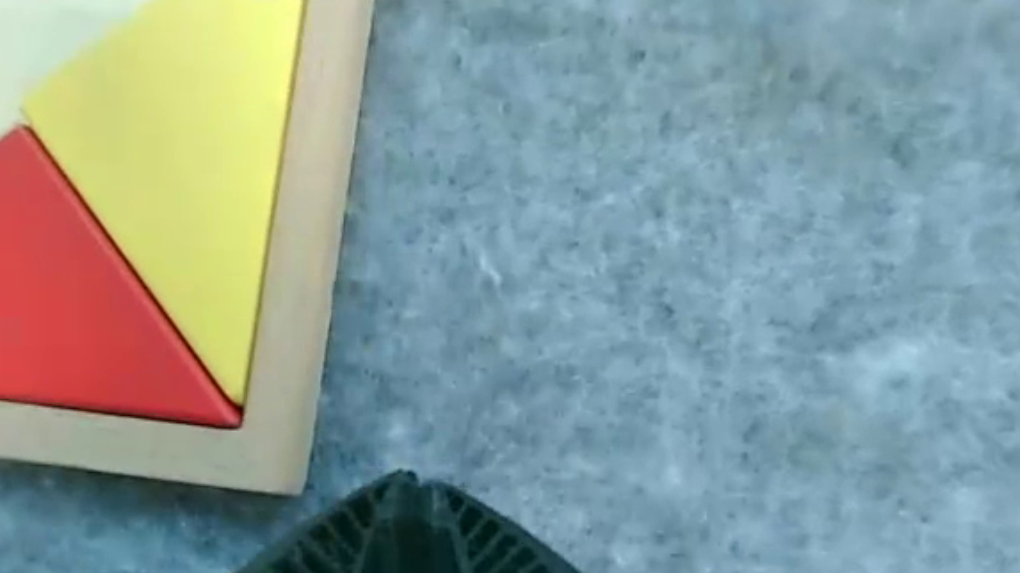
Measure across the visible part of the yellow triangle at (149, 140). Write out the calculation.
Physical span ≈ 4.6 cm
Endpoints: (28, 122), (280, 161)
Span in the image = √((280 - 28)² + (161 - 122)²) = 255 px
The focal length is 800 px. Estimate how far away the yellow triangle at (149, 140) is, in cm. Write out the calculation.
Distance from the camera = focal length × physical span / span in the image = 800 × 4.6 / 255 = 14.4 cm
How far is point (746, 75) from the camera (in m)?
0.142
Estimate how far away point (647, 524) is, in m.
0.133
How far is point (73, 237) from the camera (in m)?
0.138
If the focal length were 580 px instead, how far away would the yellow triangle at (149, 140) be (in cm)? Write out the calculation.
Distance from the camera = focal length × physical span / span in the image = 580 × 4.6 / 255 = 10.5 cm
